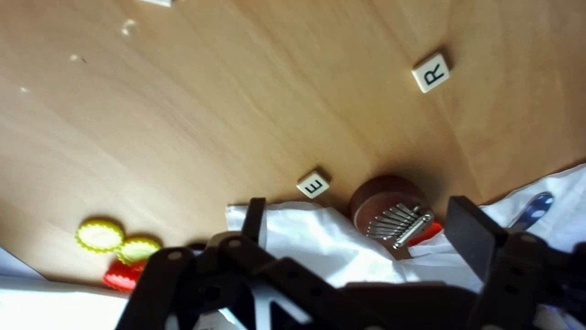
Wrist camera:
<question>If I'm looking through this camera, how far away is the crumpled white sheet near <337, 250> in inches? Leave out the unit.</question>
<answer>10.8</answer>
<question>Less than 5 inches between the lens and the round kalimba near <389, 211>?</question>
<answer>no</answer>
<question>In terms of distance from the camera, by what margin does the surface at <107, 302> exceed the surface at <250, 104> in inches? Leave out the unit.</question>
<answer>3.6</answer>
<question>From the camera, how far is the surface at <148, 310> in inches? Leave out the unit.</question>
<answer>3.3</answer>
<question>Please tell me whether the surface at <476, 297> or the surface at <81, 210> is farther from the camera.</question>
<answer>surface at <81, 210></answer>
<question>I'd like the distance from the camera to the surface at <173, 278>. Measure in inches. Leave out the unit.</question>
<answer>3.8</answer>
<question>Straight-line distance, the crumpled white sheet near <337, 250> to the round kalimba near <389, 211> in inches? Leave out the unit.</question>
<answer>2.3</answer>
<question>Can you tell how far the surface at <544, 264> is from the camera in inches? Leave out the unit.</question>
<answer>3.9</answer>
